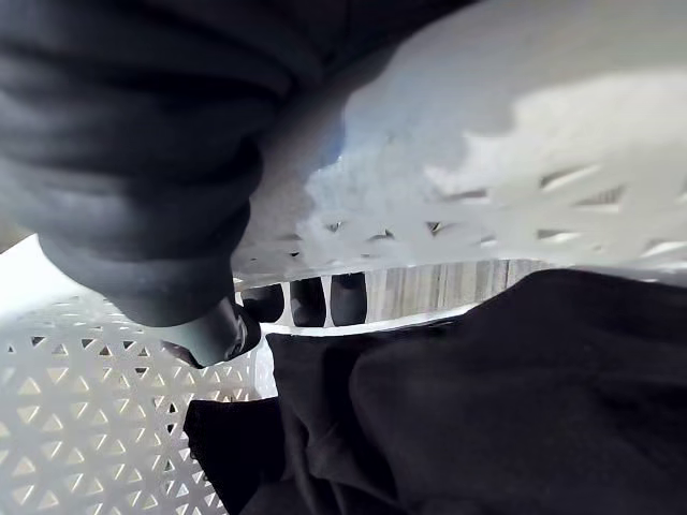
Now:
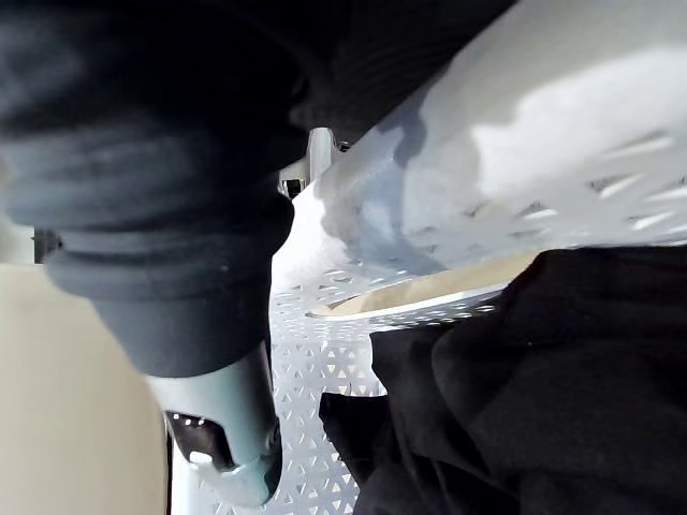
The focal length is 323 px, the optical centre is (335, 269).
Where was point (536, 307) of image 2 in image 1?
on the gripper
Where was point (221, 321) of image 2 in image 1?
on the gripper
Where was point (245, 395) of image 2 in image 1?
on the gripper
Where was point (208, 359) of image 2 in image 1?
on the gripper
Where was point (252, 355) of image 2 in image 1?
on the gripper
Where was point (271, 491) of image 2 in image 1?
on the gripper
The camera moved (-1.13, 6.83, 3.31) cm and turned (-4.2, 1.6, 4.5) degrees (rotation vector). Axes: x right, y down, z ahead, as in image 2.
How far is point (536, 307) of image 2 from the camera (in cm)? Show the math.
Match in image 1: it moves with the camera, so can't triangulate
Depth by eye: about 9.2 cm
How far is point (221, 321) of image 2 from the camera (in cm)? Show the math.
Match in image 1: it moves with the camera, so can't triangulate
Depth by eye: about 6.2 cm
